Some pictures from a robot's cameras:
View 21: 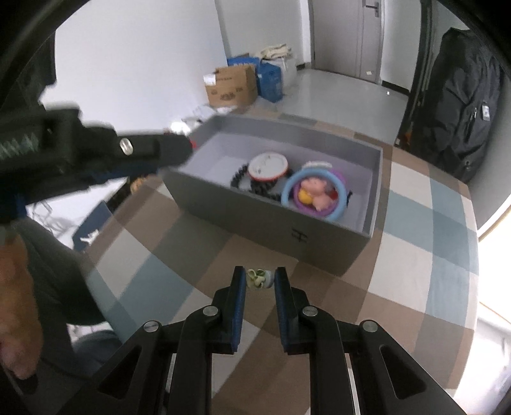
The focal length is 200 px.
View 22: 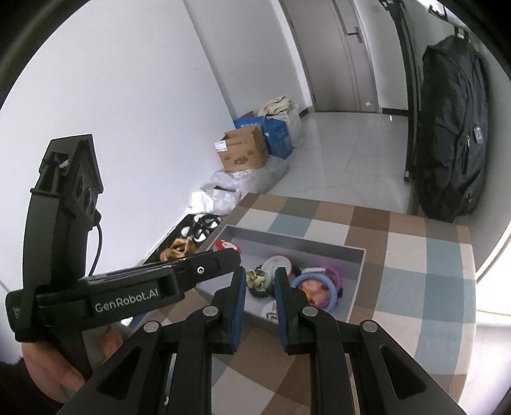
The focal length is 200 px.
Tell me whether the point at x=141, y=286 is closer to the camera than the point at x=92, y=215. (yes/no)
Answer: Yes
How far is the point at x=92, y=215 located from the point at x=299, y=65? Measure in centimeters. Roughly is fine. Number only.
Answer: 256
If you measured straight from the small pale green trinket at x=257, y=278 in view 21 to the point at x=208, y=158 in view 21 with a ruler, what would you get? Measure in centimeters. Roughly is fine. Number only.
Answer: 16
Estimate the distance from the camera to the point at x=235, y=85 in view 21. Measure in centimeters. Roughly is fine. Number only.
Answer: 88
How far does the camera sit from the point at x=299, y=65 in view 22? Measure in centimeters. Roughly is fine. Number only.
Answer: 177
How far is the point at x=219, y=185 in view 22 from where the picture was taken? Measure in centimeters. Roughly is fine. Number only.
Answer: 121
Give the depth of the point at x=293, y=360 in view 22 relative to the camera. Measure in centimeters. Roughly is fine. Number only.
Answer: 17
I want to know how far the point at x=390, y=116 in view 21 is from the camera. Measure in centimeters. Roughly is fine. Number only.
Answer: 108
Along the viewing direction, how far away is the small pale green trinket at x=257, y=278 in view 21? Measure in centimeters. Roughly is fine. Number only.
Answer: 12
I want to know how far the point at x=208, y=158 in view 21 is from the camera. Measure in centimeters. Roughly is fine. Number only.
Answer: 22
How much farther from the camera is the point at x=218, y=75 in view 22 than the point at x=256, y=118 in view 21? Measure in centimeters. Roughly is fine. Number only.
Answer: 89
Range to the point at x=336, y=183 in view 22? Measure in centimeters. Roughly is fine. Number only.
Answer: 104
